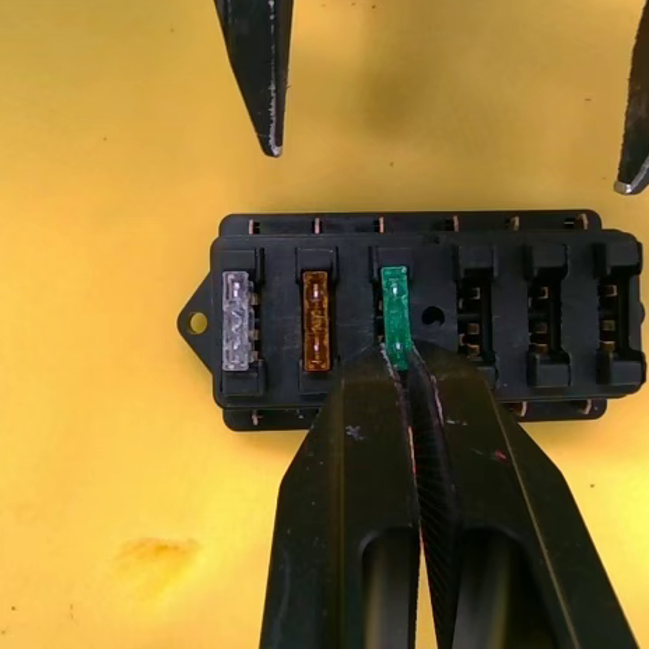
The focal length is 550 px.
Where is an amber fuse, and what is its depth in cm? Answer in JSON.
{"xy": [318, 321], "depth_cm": 11.3}
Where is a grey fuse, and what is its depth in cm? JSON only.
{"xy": [235, 321], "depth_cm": 11.1}
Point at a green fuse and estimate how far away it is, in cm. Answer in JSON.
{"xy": [392, 315], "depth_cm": 11.2}
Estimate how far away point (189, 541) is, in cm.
13.1
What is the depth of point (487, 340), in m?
0.118
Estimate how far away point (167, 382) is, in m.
0.132
